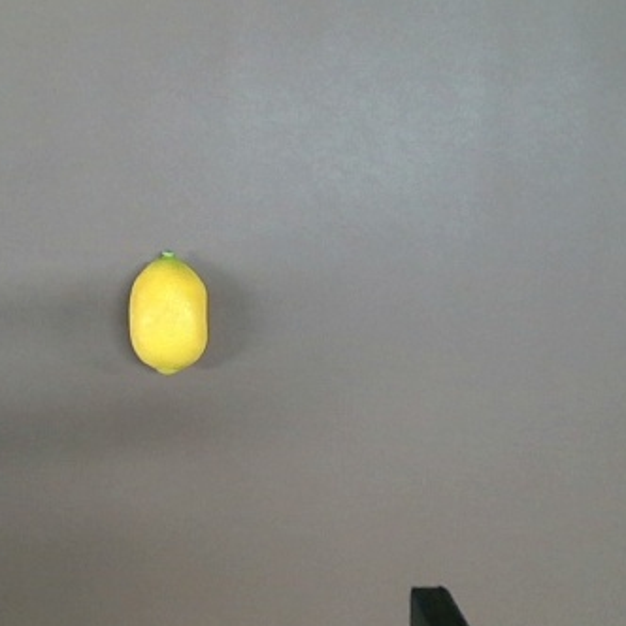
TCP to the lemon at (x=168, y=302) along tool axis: 38.1cm.
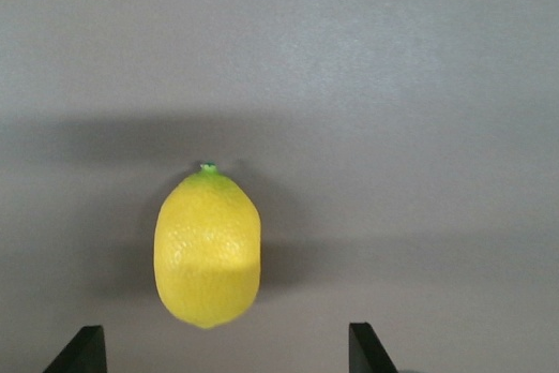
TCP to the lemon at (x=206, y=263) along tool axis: 5.1cm.
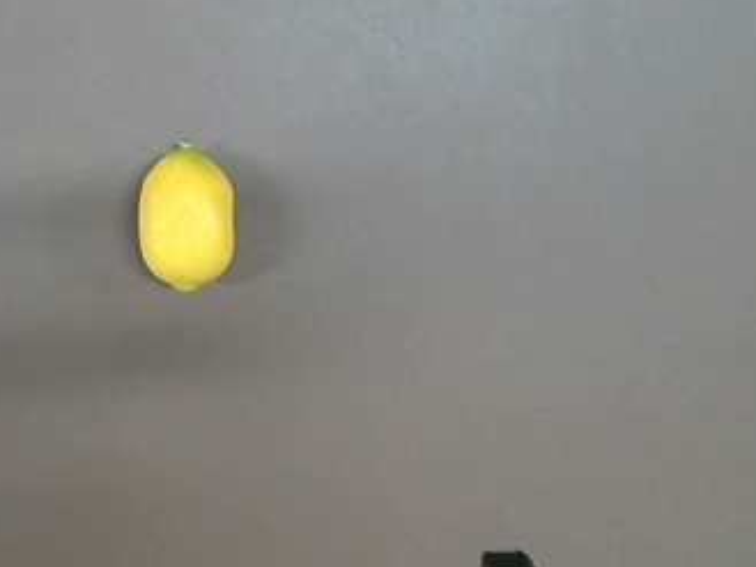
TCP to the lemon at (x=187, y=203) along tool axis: 38.0cm.
